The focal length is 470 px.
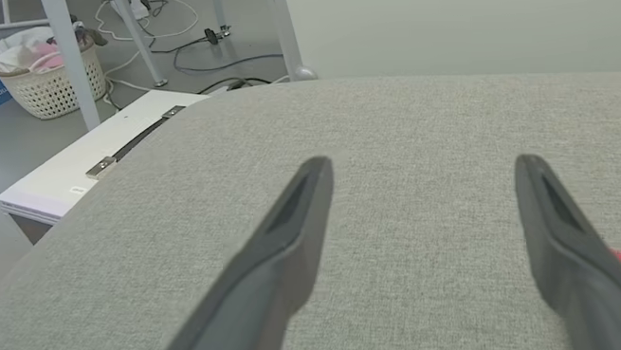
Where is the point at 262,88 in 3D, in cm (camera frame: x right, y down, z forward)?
(-5.0, -9.3, 50.6)

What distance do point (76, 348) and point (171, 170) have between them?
15.7cm

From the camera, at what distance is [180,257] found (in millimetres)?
315

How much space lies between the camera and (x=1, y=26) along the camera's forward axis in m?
2.19

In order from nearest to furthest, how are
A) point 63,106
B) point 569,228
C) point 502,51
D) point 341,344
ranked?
point 569,228
point 341,344
point 502,51
point 63,106

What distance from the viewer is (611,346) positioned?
0.06 metres

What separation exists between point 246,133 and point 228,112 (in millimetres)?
59

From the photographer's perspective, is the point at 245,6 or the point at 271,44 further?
the point at 245,6

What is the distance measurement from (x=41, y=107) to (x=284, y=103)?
1206 millimetres

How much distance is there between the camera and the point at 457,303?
9.05 inches

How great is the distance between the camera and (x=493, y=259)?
24.1 centimetres

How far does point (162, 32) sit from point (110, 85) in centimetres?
41.7

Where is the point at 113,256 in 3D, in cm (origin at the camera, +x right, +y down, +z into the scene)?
(-12.7, 5.2, 33.7)

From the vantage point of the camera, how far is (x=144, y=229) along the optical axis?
0.35 m

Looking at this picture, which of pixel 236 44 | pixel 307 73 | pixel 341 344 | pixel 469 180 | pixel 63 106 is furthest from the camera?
pixel 236 44

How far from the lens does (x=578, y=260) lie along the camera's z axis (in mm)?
71

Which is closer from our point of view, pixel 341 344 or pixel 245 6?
pixel 341 344

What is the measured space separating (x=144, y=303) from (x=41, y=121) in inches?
54.25

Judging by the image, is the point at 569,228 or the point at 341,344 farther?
the point at 341,344

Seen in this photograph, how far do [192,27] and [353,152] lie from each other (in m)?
1.62

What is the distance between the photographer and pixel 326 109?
41.8 centimetres

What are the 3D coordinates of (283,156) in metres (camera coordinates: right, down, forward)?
(-0.019, -0.016, 0.370)

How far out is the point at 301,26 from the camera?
0.71 m
